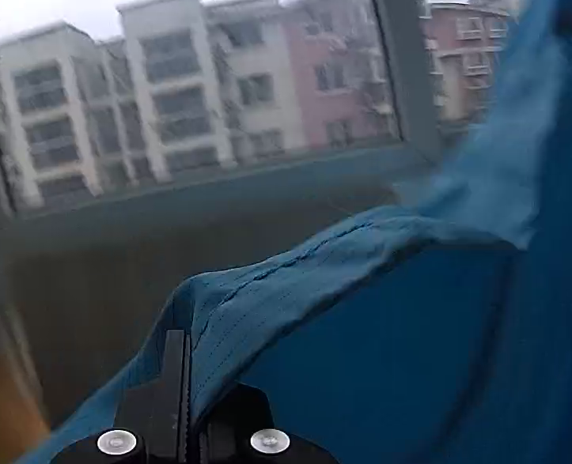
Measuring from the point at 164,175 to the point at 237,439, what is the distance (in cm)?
56.8

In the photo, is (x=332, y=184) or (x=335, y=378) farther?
(x=332, y=184)

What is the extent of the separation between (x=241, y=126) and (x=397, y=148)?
20.7 cm

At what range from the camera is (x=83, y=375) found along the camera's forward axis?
0.596m

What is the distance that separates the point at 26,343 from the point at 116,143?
0.303m

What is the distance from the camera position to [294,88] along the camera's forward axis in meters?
0.615

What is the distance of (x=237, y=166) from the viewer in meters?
0.629

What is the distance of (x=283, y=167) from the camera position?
0.618 m

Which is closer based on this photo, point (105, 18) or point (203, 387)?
point (203, 387)

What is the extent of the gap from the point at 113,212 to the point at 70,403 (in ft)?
0.911

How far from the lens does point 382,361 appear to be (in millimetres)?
133

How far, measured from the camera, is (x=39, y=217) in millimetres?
580

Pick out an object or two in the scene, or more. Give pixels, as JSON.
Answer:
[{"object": "blue garment", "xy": [480, 369]}]

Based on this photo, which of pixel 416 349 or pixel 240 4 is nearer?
pixel 416 349

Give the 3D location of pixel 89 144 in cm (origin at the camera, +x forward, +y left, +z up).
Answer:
(59.3, 25.5, 11.6)

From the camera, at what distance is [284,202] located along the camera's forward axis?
61.4 cm

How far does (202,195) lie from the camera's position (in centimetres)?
60.2

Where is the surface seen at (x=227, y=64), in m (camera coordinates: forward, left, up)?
(0.596, 0.071, 0.215)
